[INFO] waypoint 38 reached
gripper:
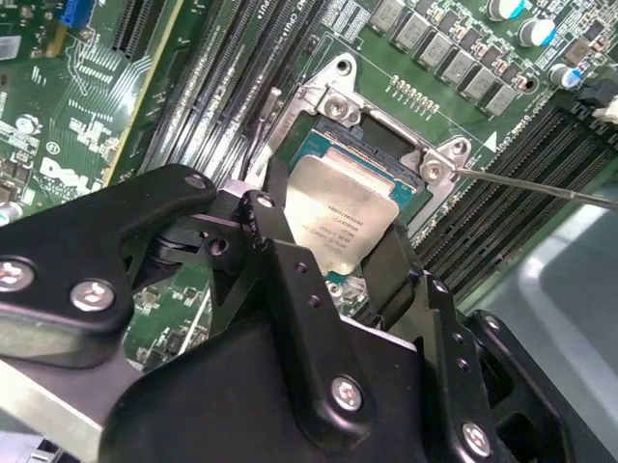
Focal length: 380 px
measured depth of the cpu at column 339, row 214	0.14 m
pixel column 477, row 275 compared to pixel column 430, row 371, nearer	Pixel column 430, row 371
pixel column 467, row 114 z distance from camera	0.15 m
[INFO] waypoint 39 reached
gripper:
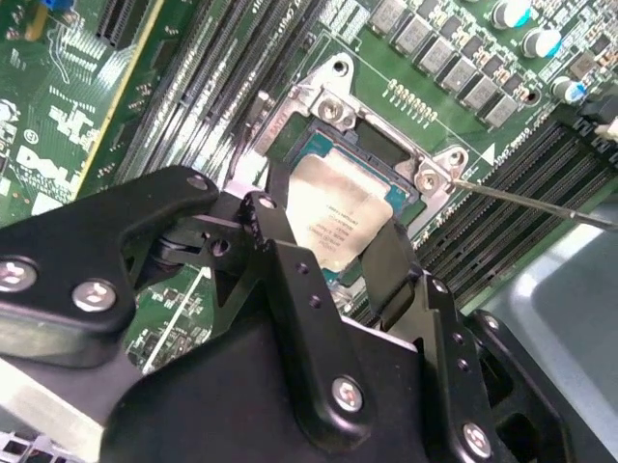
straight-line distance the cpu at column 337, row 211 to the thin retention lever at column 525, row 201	0.06 m
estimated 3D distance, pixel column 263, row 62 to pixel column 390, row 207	0.07 m
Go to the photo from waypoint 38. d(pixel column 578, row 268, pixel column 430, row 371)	0.12 m
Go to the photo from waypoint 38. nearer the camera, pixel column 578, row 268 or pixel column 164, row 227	Pixel column 164, row 227
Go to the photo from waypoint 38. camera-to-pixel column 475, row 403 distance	0.08 m
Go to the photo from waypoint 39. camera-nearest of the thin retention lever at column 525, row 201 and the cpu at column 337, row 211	The thin retention lever
